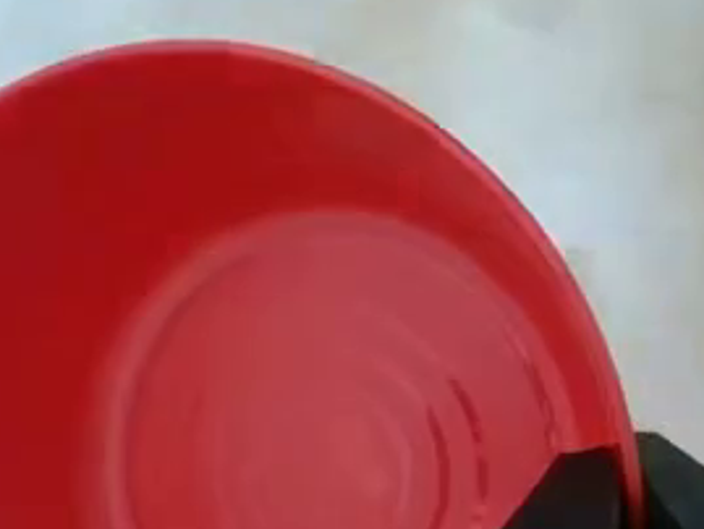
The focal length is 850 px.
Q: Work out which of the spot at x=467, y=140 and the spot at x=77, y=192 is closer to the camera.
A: spot at x=77, y=192
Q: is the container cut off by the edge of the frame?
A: Yes, it runs out of the frame.
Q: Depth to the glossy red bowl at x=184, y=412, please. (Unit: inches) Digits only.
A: 5.9
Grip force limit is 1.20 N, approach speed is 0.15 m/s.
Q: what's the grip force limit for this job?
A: 1.20 N
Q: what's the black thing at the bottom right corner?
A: Likely the gripper's fingers
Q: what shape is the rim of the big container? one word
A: Round
